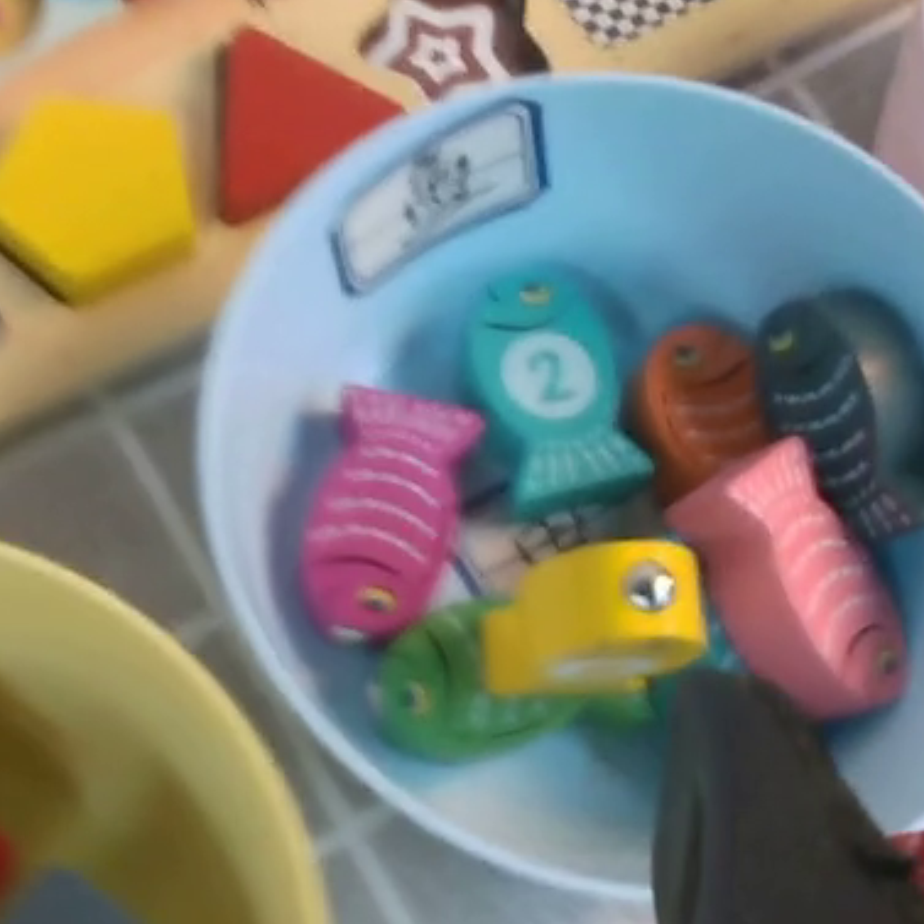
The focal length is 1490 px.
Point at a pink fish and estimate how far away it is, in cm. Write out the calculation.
Position in the image: (381, 518)
Edges: (351, 640), (414, 399)
Apparent span = sqrt((414 - 351)^2 + (640 - 399)^2) = 249 px
Real span: about 4.0 cm
Distance = focal length * real span / apparent span = 1490 * 4.0 / 249 = 23.9 cm
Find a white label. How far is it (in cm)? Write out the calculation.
Position in the image: (479, 170)
Edges: (336, 250), (539, 140)
Apparent span = sqrt((539 - 336)^2 + (250 - 140)^2) = 231 px
Real span: about 3.6 cm
Distance = focal length * real span / apparent span = 1490 * 3.6 / 231 = 23.2 cm
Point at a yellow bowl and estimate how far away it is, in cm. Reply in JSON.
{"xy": [104, 751], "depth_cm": 20.7}
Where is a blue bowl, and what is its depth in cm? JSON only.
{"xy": [687, 199], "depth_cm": 24.0}
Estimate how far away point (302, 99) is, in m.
0.263
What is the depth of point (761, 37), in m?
0.285
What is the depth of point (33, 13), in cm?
27.0
